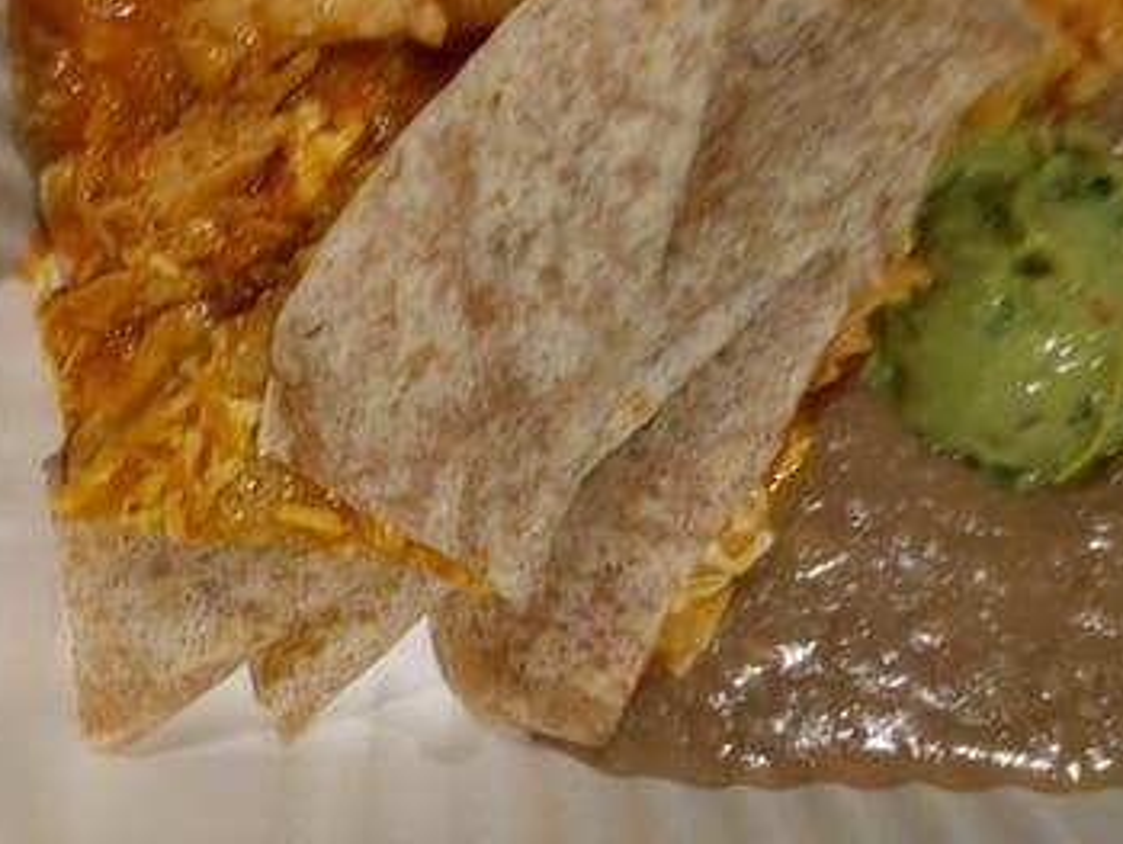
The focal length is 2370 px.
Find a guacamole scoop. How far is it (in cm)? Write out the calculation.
Location: (1041, 309)
Edges: (1021, 486), (1057, 126)
Span in pixels = sqrt((1057 - 1021)^2 + (486 - 126)^2) = 362 px
True span ≈ 5.0 cm
Depth = focal length * true span / span in pixels = 2370 * 5.0 / 362 = 32.7 cm
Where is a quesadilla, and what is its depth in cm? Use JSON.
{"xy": [306, 88], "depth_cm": 33.0}
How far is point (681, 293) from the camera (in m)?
0.302
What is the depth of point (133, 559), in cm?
31.0
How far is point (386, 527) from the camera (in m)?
0.306
